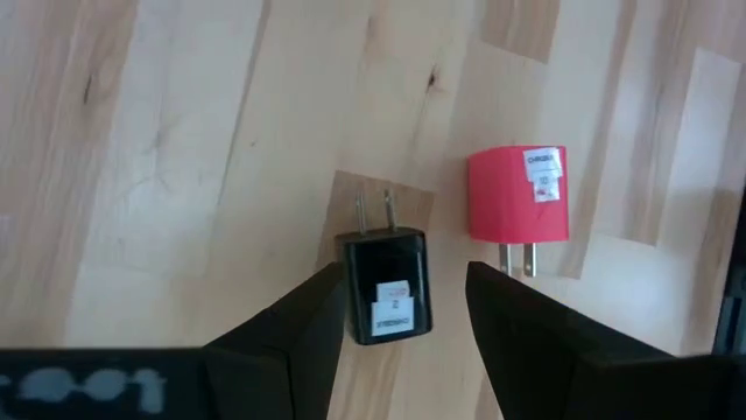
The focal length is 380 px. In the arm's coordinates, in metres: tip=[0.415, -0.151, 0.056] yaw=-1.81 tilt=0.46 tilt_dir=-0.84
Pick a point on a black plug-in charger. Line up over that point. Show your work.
Black plug-in charger: at (385, 286)
Going straight down, the gripper lands at: (383, 268)
Error right in the picture ≈ 0.001 m
Error up in the picture ≈ -0.007 m
Picture right, in the arm's axes = (cos(yaw), sin(yaw)) = (cos(-1.81), sin(-1.81)) = (-0.237, -0.972)
Picture up, in the arm's axes = (-sin(yaw), cos(yaw)) = (0.972, -0.237)
Move = error right × picture right + error up × picture up = 0.001 × (-0.237, -0.972) + (-0.007) × (0.972, -0.237) = (-0.007, 0.001) m
Target = tip + move = (0.415, -0.151) + (-0.007, 0.001) = (0.408, -0.150) m
Length of the move = √((-0.007)² + 0.001²) = 0.007 m
Already lined up (within 0.02 m)? 0.007 < 0.02, so yes
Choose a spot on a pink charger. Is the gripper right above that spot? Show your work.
Pink charger: at (519, 194)
Going straight down, the gripper lands at: (383, 268)
Error right in the picture ≈ 0.055 m
Error up in the picture ≈ 0.028 m
Picture right, in the arm's axes = (cos(yaw), sin(yaw)) = (cos(-1.81), sin(-1.81)) = (-0.237, -0.972)
Picture up, in the arm's axes = (-sin(yaw), cos(yaw)) = (0.972, -0.237)
Move = error right × picture right + error up × picture up = 0.055 × (-0.237, -0.972) + 0.028 × (0.972, -0.237) = (0.014, -0.060) m
Target = tip + move = (0.415, -0.151) + (0.014, -0.060) = (0.429, -0.211) m
Length of the move = √(0.014² + (-0.060)²) = 0.062 m
Lined up (within 0.02 m)? 0.062 ≥ 0.02, so no
